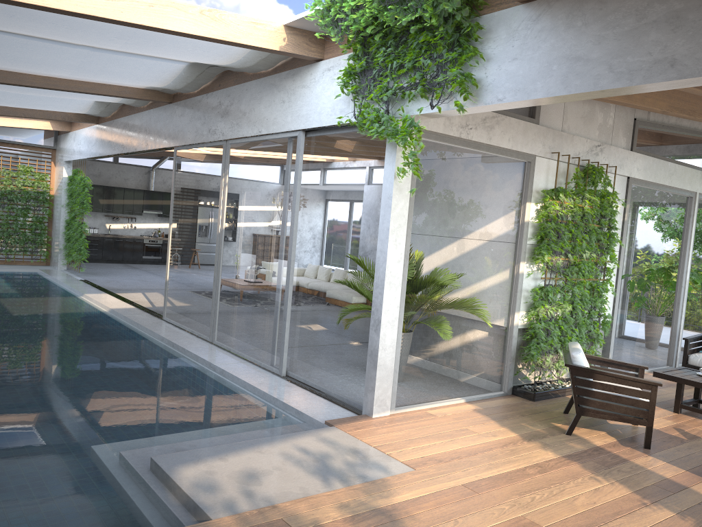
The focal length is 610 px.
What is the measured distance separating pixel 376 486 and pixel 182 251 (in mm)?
5990

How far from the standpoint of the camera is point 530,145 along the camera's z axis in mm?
6517

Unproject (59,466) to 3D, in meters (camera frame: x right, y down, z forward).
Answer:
(-1.99, 1.39, 4.15)

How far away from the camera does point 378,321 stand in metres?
5.51

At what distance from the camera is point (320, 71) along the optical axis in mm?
6352

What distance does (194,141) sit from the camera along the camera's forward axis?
29.1 feet

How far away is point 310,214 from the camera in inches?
260

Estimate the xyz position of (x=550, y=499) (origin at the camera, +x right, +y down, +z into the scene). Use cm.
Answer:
(135, 159, 409)

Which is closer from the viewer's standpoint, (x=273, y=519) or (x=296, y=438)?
(x=273, y=519)

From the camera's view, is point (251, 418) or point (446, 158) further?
point (446, 158)

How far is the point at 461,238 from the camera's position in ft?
20.0

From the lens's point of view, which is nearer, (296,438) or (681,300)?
(296,438)

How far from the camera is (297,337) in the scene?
6.72m

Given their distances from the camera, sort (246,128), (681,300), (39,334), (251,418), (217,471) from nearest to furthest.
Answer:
(217,471) → (251,418) → (246,128) → (39,334) → (681,300)

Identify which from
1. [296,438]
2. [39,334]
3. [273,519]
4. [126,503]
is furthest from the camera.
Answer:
[39,334]

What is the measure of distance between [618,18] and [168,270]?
7.54 metres

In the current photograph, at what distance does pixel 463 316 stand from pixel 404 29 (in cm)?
283

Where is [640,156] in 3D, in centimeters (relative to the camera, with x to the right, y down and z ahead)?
(377, -139, 792)

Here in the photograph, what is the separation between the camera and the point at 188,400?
586 cm

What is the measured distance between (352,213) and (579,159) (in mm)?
2831

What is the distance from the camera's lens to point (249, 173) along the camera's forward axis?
7553mm

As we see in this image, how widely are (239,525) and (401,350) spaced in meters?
2.66

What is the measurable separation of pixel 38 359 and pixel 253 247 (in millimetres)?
2719
